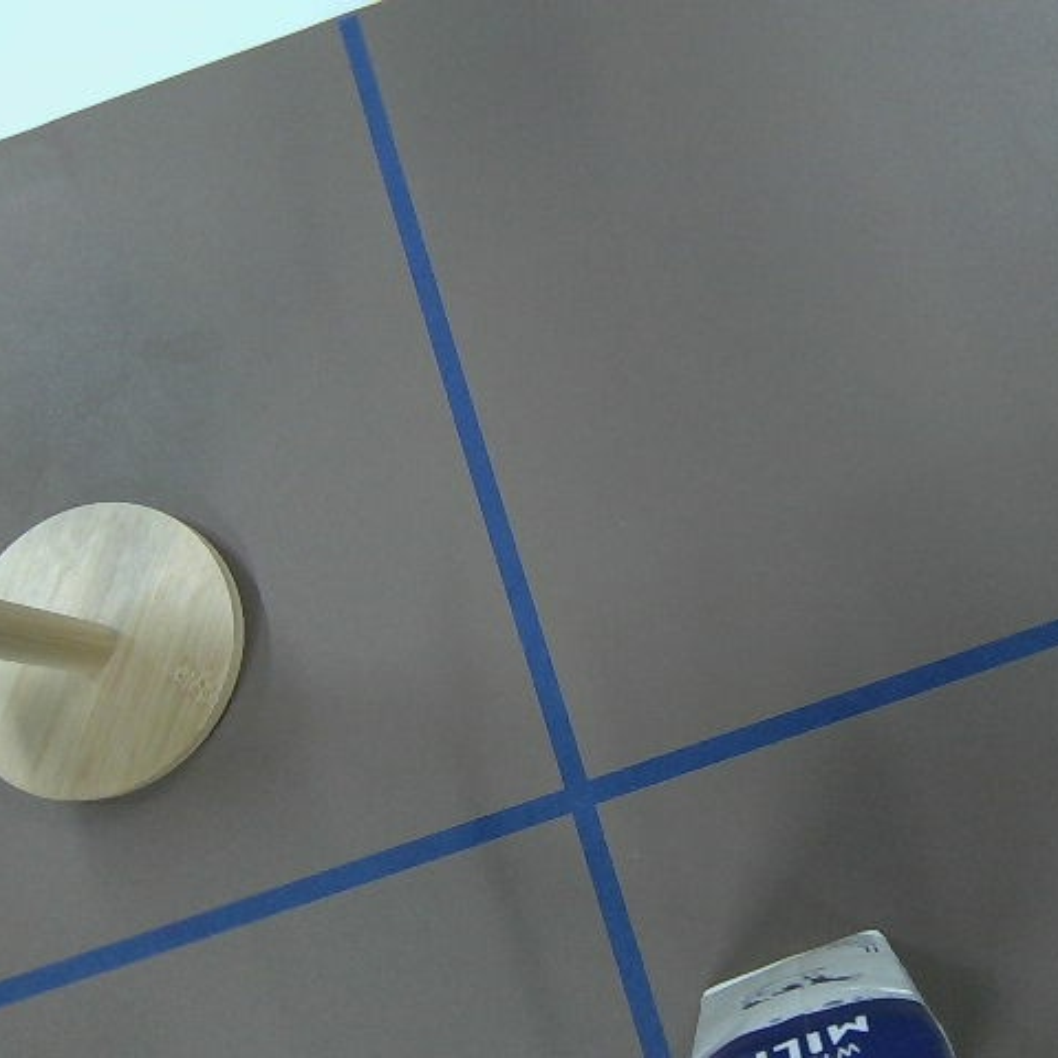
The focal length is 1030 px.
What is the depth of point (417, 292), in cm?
47.5
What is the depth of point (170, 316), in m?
0.48
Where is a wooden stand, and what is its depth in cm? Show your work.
Position in the image: (102, 653)
Edges: (101, 503), (101, 799)
Apparent size = 799 - 503 = 296 px
Real size ~ 12.7 cm
Depth = focal length * real size / apparent size = 1030 * 12.7 / 296 = 44.2 cm
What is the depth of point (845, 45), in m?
0.48
